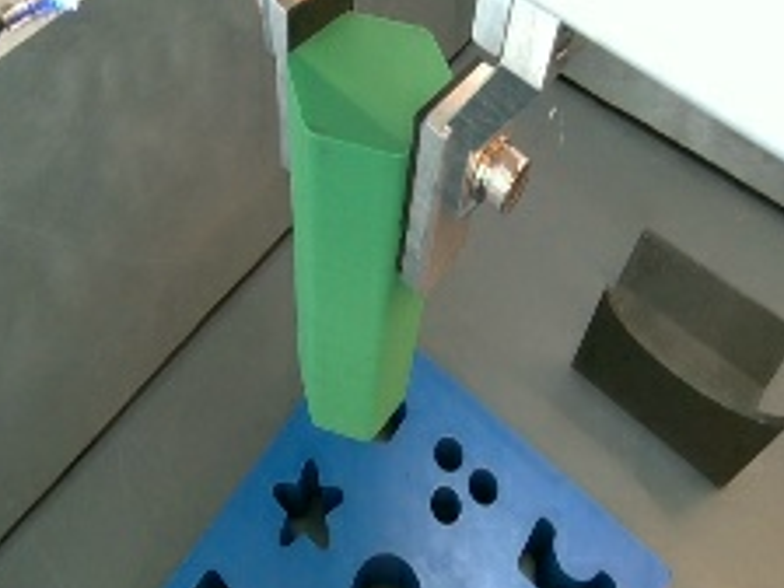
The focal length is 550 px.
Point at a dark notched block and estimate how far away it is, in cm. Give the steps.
Location: (687, 351)
Edge pixels: (644, 422), (741, 293)
Size in pixels = sqrt((741 - 644)^2 + (422 - 293)^2) = 161 px
True size ≈ 11.7 cm
Distance = focal length * true size / size in pixels = 550 * 11.7 / 161 = 40.0 cm
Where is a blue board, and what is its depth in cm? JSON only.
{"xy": [421, 575], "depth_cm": 32.5}
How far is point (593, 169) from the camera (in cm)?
53.4
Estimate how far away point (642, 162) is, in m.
0.535
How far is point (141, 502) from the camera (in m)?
0.407
